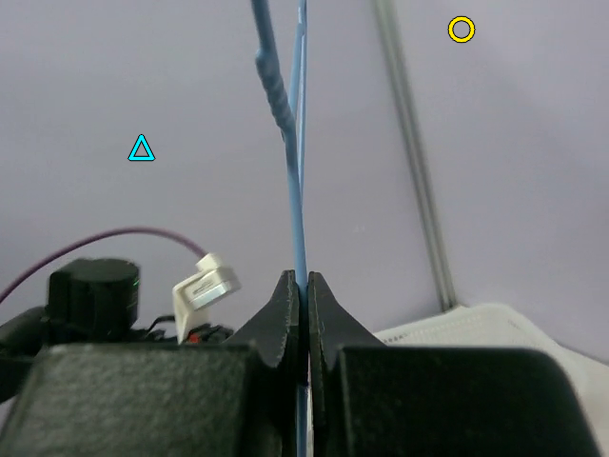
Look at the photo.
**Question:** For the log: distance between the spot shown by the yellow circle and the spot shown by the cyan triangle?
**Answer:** 0.599 metres

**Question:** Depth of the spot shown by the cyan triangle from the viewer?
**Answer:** 0.650 metres

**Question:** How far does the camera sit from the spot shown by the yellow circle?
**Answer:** 0.647 metres

